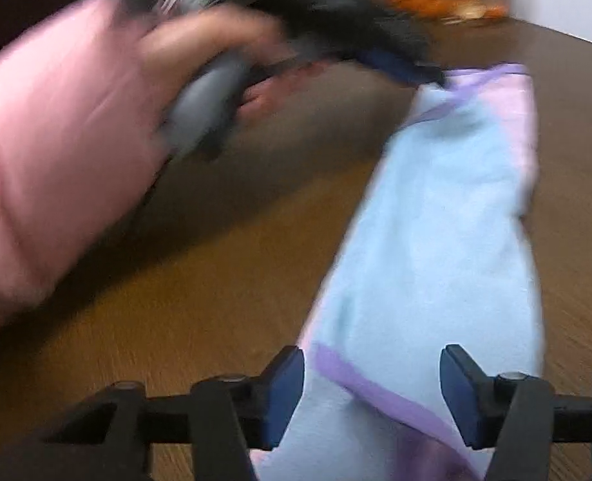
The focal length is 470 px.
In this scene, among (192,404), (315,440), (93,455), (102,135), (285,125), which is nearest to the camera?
(93,455)

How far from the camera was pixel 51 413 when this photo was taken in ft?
0.726

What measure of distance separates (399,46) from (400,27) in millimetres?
17

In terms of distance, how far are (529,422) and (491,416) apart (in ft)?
0.050

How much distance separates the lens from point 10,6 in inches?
111.96

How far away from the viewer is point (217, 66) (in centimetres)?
28.5

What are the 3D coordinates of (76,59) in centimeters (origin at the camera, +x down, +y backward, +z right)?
(-10.0, -23.9, -12.7)

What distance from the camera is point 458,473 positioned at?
165 mm

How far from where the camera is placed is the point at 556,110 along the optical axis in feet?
1.210

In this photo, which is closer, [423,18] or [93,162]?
[93,162]

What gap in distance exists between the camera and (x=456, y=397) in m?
0.106

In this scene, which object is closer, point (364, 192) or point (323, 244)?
point (323, 244)

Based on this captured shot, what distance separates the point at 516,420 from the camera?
0.235 feet

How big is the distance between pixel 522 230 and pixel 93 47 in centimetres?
27.1

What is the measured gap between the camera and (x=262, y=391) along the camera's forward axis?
0.322ft

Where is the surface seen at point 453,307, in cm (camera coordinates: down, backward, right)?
(3.3, -22.4, 7.5)

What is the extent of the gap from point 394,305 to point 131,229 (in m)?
0.202

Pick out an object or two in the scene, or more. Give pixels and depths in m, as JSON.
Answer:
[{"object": "pink sleeve", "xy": [19, 163], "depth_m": 0.237}]
